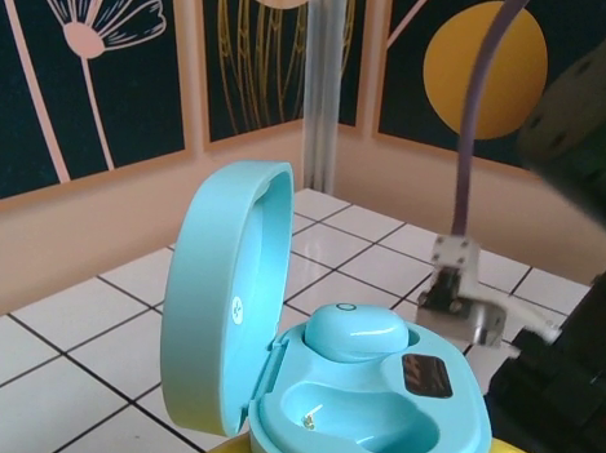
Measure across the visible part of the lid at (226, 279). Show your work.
True span ≈ 4.7 cm
Edge pixels: (202, 430), (246, 161)
Span in pixels = √((246 − 202)² + (430 − 161)²) = 273 px
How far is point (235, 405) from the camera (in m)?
0.088
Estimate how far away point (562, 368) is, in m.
0.206
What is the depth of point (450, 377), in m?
0.094
